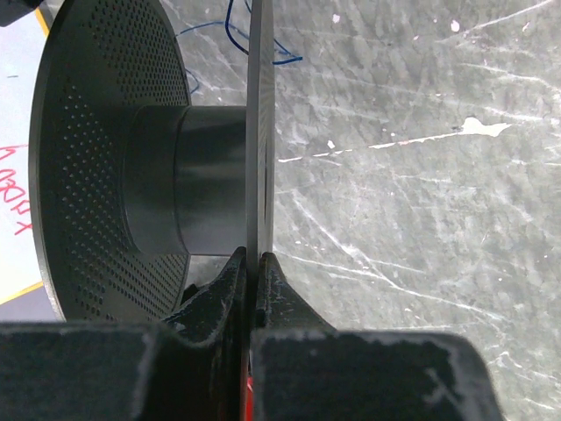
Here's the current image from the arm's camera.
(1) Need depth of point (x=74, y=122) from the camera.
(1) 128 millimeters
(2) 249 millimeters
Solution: (1)
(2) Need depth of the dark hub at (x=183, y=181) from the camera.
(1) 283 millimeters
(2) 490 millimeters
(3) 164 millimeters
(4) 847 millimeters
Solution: (3)
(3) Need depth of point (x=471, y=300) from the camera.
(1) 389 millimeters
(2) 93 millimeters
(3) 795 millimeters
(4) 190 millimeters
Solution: (1)
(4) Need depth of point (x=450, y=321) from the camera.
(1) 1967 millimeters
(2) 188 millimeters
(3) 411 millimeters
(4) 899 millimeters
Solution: (3)
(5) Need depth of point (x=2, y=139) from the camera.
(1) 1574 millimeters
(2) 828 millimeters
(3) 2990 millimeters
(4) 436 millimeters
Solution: (4)
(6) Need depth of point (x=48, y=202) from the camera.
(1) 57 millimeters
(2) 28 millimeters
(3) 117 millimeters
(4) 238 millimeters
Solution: (3)
